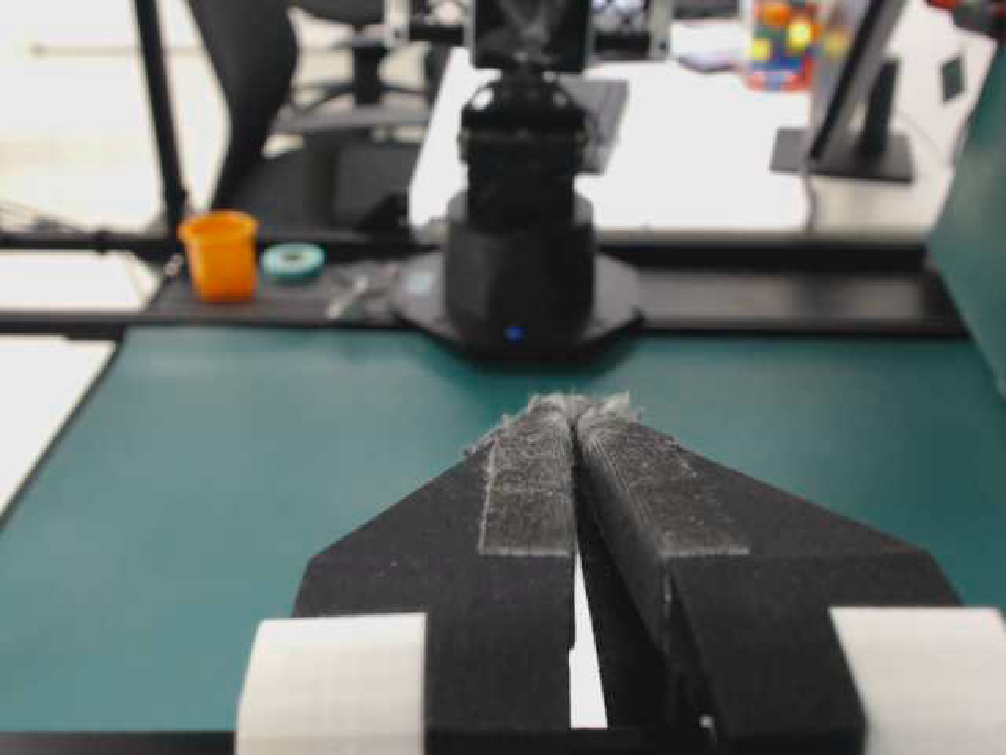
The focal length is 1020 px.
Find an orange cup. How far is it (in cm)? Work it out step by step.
Pixel: (220, 254)
Edges: (186, 255), (257, 255)
Size in pixels = 257 - 186 = 71 px
Real size ~ 5.8 cm
Distance from the camera = focal length * real size / size in pixels = 1020 * 5.8 / 71 = 83.3 cm
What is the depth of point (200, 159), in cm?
300.7
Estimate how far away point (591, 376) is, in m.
0.792
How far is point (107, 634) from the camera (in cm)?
52.8
